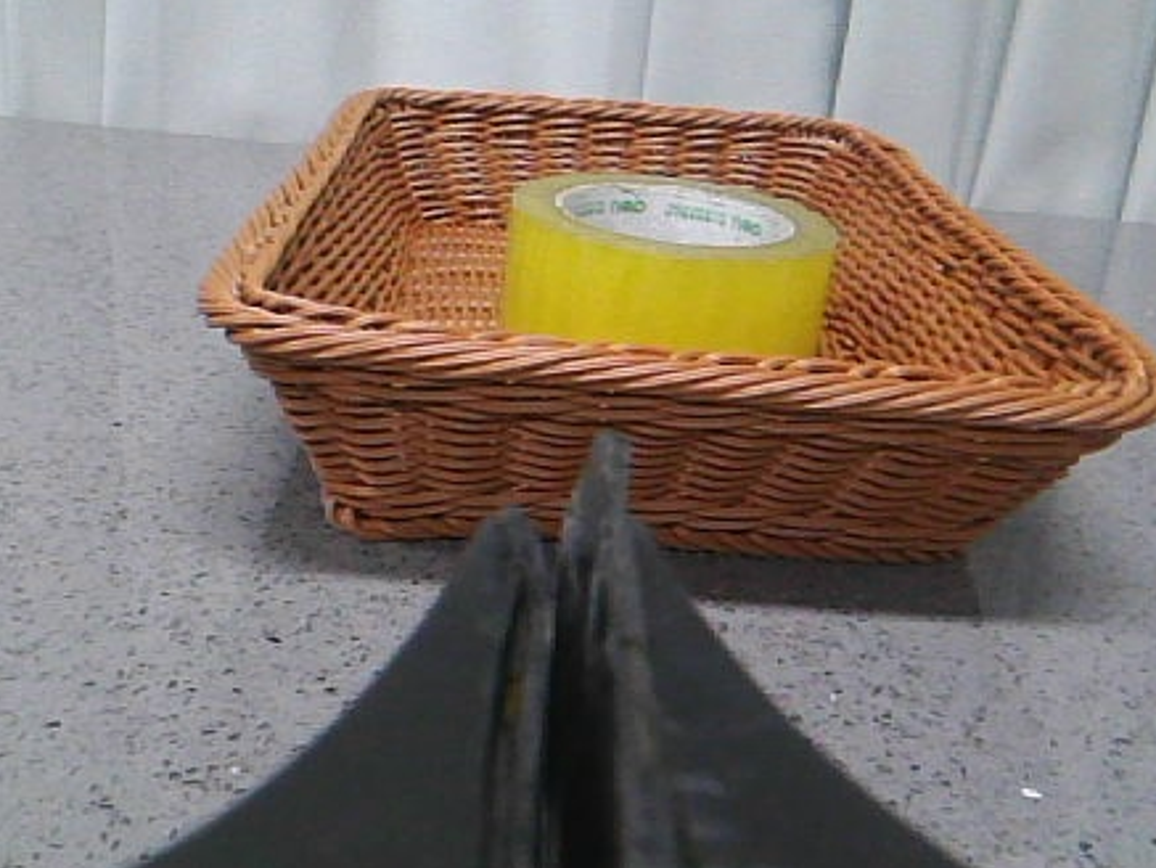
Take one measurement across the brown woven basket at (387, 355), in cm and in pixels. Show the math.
True size ~ 23.8 cm
Opposite edges: (199, 305), (1145, 347)
Size in the image = sqrt((1145 - 199)**2 + (347 - 305)**2) = 947 px
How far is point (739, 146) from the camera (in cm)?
60.7
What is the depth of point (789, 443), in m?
0.308
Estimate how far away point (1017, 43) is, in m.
0.766
